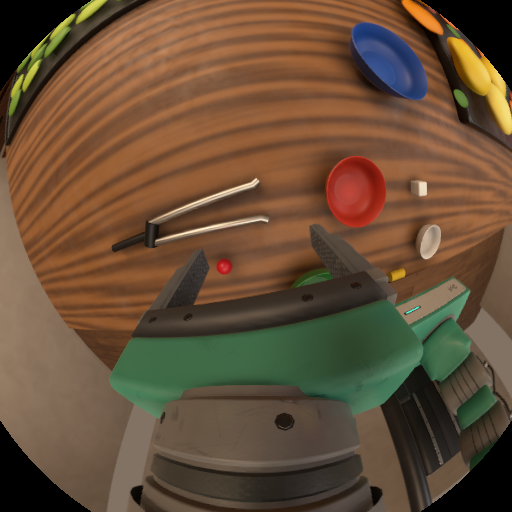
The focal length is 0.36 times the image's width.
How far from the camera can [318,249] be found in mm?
158

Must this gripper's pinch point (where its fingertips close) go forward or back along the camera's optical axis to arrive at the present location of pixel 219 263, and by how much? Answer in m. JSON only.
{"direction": "forward", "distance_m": 0.132}

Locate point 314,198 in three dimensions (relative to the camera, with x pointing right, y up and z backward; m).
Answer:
(0.100, 0.098, -0.293)

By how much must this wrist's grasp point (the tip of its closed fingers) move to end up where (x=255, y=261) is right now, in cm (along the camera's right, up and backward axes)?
(-0.2, -1.9, -15.7)

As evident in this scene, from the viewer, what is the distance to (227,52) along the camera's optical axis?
0.17 metres

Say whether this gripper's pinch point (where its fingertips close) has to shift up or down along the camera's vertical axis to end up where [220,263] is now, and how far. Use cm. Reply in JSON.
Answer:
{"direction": "down", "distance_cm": 2.2}

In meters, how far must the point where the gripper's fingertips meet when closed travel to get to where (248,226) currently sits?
0.14

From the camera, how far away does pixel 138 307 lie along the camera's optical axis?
396 millimetres

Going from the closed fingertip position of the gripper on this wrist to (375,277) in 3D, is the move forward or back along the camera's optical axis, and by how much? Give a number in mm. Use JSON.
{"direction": "back", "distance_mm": 107}

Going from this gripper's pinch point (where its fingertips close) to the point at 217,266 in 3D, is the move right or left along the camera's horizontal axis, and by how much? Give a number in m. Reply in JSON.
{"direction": "left", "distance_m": 0.069}

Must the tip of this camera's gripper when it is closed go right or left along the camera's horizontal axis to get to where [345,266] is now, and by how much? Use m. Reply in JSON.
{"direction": "right", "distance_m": 0.051}

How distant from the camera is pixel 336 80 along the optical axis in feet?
0.64

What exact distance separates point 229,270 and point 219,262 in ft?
0.07

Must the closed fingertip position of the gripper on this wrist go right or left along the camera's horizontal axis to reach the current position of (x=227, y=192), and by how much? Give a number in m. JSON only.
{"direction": "left", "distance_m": 0.045}

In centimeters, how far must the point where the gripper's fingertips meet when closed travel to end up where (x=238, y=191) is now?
12.9

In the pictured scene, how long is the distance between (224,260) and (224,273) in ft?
0.08

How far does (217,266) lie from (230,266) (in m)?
0.02

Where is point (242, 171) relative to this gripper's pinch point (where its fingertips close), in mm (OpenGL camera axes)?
(-23, 127, -88)

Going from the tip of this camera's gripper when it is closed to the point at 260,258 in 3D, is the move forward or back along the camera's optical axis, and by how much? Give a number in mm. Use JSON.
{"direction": "forward", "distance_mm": 155}

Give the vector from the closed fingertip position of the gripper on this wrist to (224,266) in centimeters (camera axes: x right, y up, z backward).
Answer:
(-5.6, -2.7, -12.9)
